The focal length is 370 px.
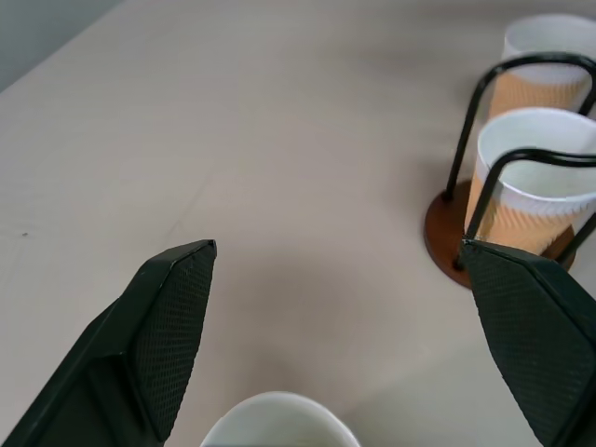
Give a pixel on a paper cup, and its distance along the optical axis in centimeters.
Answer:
(280, 422), 17.0 centimeters

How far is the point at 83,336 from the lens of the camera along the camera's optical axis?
0.202 ft

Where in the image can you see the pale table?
(243, 140)

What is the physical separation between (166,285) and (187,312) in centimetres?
1.3

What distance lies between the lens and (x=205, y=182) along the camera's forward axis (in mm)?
361

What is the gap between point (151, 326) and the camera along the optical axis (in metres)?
0.064

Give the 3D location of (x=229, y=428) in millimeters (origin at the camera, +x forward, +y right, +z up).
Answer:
(156, -30, -87)

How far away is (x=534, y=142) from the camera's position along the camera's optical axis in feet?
0.761

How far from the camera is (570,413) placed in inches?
2.46

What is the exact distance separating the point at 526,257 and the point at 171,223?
12.06 inches

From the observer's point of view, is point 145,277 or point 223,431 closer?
point 145,277

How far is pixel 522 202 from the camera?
201mm

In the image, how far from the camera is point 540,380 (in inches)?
2.72

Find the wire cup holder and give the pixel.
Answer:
(447, 228)

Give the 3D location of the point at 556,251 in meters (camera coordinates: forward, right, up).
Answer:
(0.255, 0.181, -0.019)

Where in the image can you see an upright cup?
(535, 186)

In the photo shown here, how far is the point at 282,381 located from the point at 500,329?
0.581 feet

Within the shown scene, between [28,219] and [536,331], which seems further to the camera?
[28,219]

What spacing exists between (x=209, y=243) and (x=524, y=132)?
0.220 m

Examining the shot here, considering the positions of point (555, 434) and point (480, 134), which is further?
point (480, 134)

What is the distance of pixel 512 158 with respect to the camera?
0.181 meters
